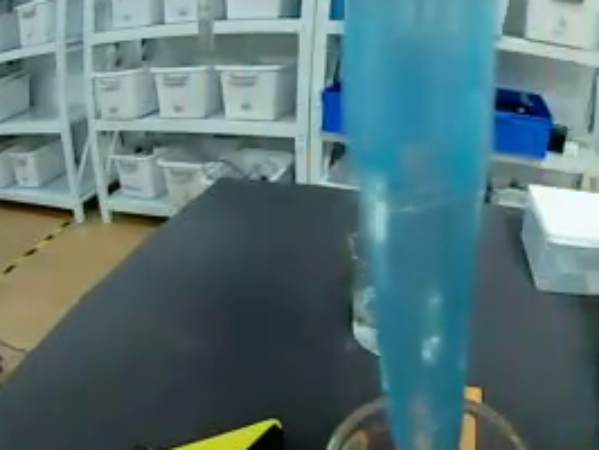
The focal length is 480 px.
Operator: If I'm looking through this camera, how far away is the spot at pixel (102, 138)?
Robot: Roughly 7.8 ft.
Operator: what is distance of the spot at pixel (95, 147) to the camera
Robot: Roughly 7.5 ft.
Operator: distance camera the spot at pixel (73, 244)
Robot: Roughly 7.4 ft.
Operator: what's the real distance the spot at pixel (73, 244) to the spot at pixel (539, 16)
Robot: Roughly 7.5 ft.
